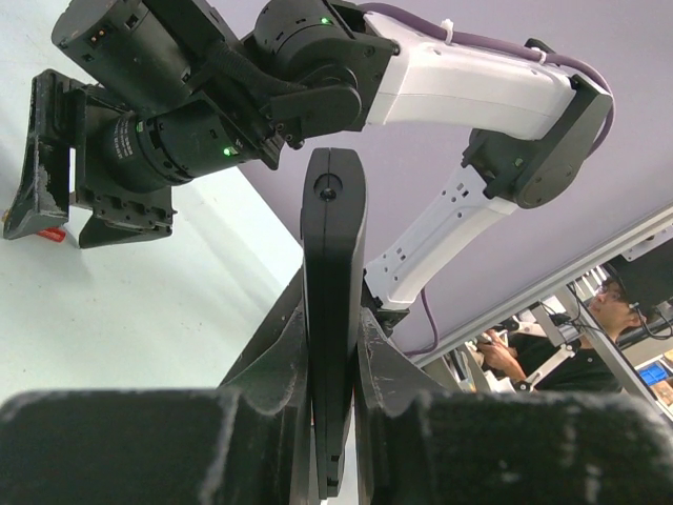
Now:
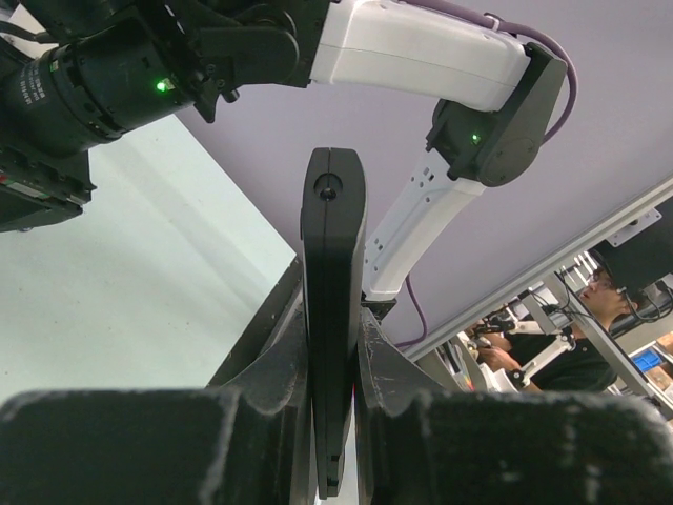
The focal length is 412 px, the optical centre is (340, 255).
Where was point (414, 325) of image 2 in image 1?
[425, 335]
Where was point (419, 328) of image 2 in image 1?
[429, 338]
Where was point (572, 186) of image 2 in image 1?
[589, 199]
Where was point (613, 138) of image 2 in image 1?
[634, 152]
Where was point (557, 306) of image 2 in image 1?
[566, 317]
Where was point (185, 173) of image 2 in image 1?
hidden
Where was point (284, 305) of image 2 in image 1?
[294, 307]
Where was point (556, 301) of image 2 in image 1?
[564, 311]
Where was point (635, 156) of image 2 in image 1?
[655, 171]
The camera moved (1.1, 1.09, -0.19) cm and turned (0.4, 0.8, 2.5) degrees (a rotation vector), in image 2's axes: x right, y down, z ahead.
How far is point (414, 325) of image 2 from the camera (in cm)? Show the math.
In image 1: (425, 335)
Lens distortion: small
With the camera's turn undone = (425, 335) rotated by (-0.4, -0.8, -2.5) degrees = (423, 334)
Disparity in x = 423 - 414 = 9 px, too small to triangulate
Estimated depth ≈ 89.9 cm
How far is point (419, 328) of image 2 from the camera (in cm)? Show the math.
In image 1: (429, 338)
Lens distortion: small
With the camera's turn undone = (429, 338) rotated by (-0.4, -0.8, -2.5) degrees = (427, 337)
Disparity in y = 337 - 328 = 9 px, too small to triangulate
Estimated depth ≈ 90.2 cm
